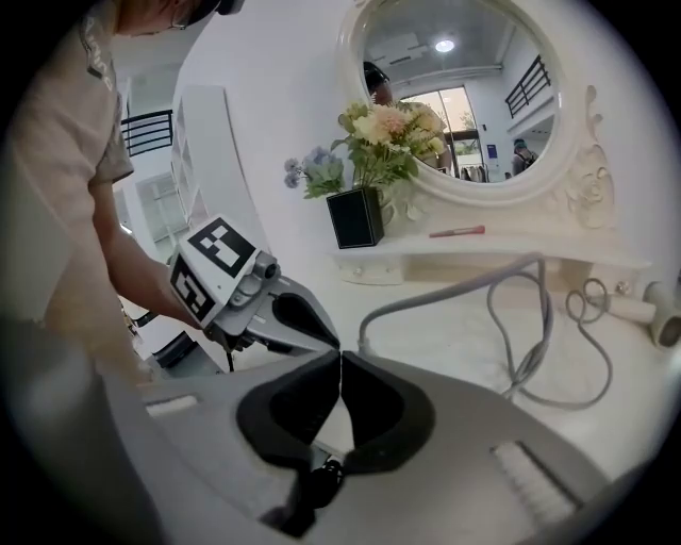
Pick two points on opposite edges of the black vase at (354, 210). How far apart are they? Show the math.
True size ≈ 12.0 cm
Endpoints: (350, 190), (364, 247)
Apparent size = √((364 − 350)² + (247 − 190)²) = 59 px
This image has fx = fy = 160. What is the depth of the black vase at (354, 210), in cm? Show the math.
Depth = focal length × true size ÷ apparent size = 160 × 12.0 ÷ 59 = 32.5 cm
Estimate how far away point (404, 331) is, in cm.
22.8
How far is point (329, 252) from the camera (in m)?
0.393
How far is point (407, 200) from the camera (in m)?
0.349
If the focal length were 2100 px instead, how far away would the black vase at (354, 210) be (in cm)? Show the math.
Depth = focal length × true size ÷ apparent size = 2100 × 12.0 ÷ 59 = 427.1 cm
